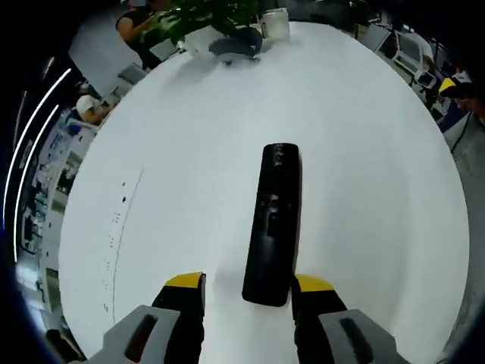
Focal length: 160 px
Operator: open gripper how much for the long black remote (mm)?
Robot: 38 millimetres.
